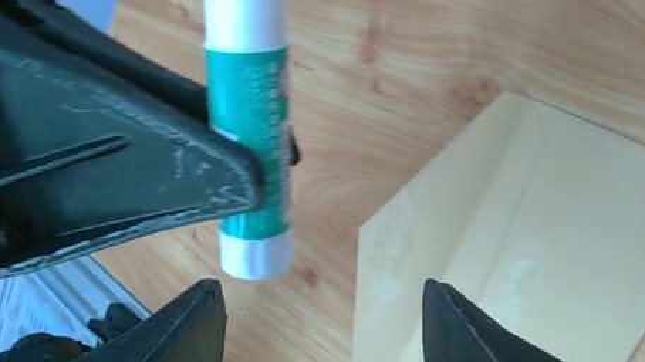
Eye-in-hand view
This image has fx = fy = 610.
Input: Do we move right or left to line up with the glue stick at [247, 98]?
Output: left
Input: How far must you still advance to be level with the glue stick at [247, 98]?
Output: around 2.9 cm
